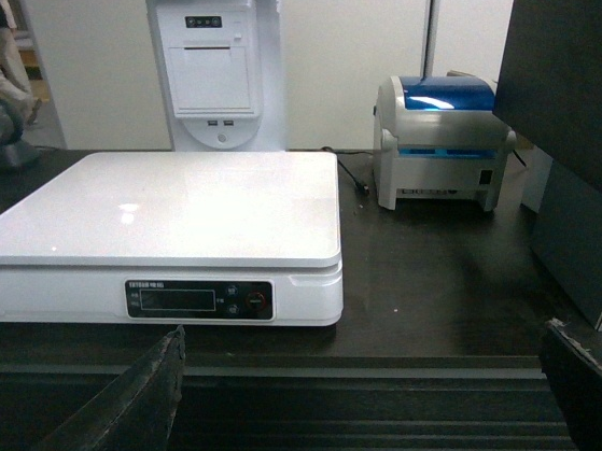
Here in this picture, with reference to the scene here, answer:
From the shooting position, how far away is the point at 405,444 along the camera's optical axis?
0.433 meters

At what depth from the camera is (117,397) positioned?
0.076 m

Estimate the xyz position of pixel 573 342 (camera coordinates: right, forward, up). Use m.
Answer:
(0.056, 0.086, -0.024)

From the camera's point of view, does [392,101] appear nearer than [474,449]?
No

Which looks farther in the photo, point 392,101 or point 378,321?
point 392,101

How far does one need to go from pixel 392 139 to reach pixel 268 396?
37.4 centimetres

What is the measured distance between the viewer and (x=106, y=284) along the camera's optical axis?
0.389m

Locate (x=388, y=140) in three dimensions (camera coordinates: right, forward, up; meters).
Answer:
(0.120, 0.599, 0.117)

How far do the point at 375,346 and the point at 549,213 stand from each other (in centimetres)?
27.1

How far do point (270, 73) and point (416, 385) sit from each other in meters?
0.470

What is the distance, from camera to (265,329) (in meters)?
0.415

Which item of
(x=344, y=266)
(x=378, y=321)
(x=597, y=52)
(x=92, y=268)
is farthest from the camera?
(x=344, y=266)

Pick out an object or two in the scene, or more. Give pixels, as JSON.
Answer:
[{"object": "scale", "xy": [170, 202]}]

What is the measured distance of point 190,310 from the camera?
1.274 ft

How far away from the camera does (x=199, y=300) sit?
385 millimetres

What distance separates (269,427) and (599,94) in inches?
15.84

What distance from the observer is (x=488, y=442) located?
1.404 feet

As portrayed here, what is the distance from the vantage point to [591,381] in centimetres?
7.8
